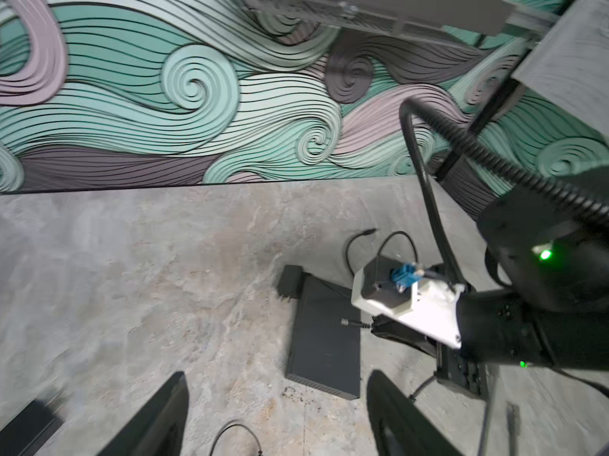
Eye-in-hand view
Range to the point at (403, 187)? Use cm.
roughly 78.6 cm
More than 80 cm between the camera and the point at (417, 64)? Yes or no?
no
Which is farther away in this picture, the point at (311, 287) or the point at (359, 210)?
the point at (359, 210)
